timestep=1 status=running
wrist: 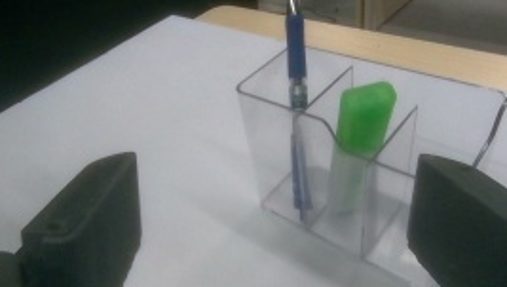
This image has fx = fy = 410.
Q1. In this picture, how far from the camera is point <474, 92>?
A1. The z-distance from the camera to point <474, 92> is 21.3 cm.

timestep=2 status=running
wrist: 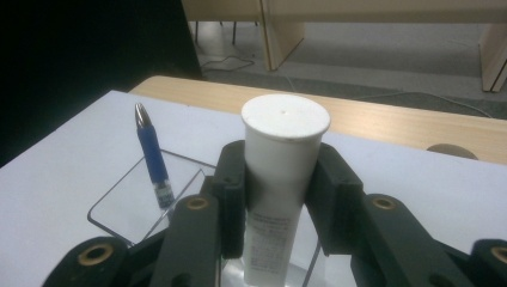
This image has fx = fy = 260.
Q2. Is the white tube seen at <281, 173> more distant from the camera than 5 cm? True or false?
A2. True.

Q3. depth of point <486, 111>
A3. The distance between the lens and point <486, 111> is 125.1 cm.

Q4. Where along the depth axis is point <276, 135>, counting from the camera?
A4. The estimated depth of point <276, 135> from the camera is 7.2 cm.

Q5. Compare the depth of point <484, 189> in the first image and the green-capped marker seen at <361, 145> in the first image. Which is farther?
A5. Between point <484, 189> in the first image and the green-capped marker seen at <361, 145> in the first image, the more distant from the lens is the green-capped marker seen at <361, 145> in the first image.

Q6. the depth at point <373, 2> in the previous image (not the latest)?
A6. Looking through the camera, point <373, 2> in the previous image (not the latest) is about 179.3 cm away.

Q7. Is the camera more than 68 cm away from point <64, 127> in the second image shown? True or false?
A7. False.

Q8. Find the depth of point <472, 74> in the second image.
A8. In camera coordinates, point <472, 74> in the second image has a depth of 147.0 cm.

